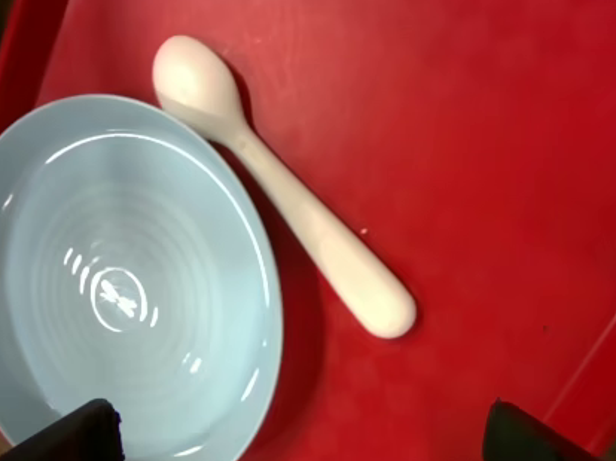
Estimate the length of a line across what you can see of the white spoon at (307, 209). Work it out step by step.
Actual size ≈ 15.7 cm
Endpoints: (159, 48), (411, 323)
Size in pixels = √((411 - 159)² + (323 - 48)²) = 373 px
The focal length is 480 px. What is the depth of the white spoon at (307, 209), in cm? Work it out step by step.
Depth = focal length · actual size / size in pixels = 480 · 15.7 / 373 = 20.2 cm
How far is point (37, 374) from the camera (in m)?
0.26
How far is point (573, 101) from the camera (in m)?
0.16
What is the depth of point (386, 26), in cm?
18.3
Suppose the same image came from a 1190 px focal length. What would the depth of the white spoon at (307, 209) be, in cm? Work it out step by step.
Depth = focal length · actual size / size in pixels = 1190 · 15.7 / 373 = 50.1 cm
